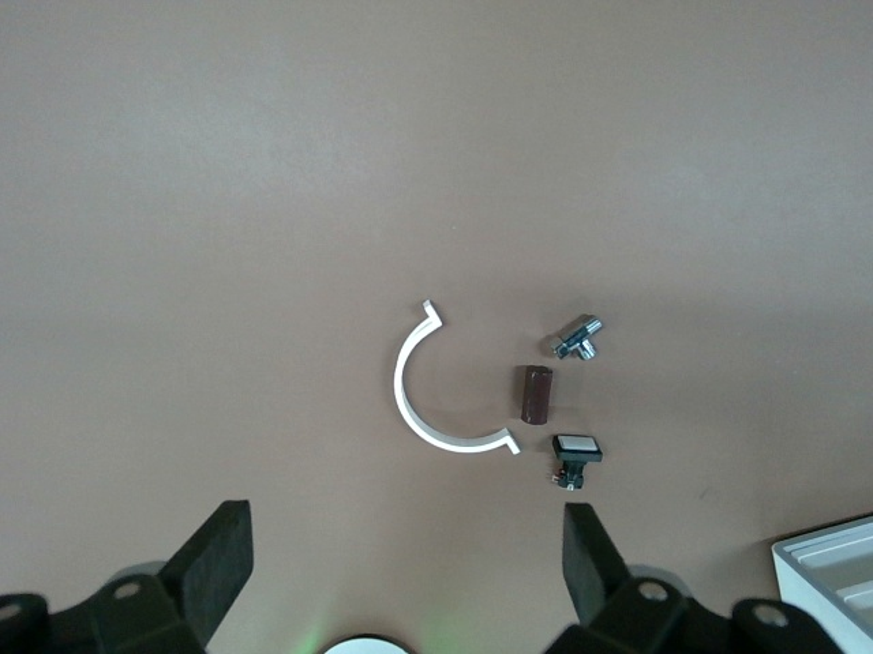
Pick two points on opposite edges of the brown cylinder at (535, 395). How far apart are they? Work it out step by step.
True size: about 6.6 cm
Edge pixels: (533, 424), (539, 366)
Size in pixels = sqrt((539 - 533)^2 + (424 - 366)^2) = 58 px
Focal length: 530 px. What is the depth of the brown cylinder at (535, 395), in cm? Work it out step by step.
Distance from the camera = focal length * true size / size in pixels = 530 * 6.6 / 58 = 60.3 cm
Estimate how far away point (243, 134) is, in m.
0.537
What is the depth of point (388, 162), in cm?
54.7
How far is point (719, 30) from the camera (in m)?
0.524
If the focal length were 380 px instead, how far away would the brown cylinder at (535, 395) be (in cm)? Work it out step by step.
Distance from the camera = focal length * true size / size in pixels = 380 * 6.6 / 58 = 43.2 cm
